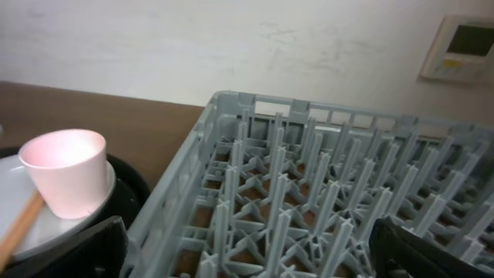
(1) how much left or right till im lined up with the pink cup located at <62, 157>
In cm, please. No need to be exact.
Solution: left: 21 cm
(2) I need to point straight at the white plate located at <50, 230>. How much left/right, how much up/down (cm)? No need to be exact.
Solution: left: 21 cm, down: 13 cm
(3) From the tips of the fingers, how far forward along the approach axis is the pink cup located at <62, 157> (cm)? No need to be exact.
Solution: 18 cm
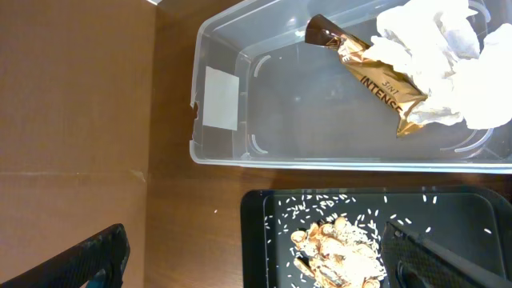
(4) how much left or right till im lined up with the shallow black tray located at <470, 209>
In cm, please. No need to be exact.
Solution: right: 19 cm
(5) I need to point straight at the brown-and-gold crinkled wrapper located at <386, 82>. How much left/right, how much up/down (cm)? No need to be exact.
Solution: right: 13 cm, up: 1 cm
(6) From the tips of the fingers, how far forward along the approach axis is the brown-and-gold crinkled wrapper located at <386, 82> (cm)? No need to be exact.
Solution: 19 cm
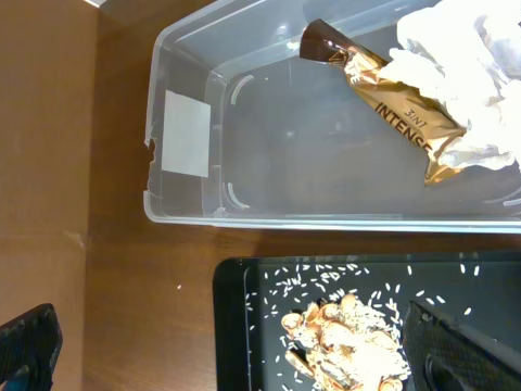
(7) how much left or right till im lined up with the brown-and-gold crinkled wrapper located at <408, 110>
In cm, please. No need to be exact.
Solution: right: 13 cm
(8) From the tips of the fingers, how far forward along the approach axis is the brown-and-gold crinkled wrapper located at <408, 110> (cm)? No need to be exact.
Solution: 19 cm
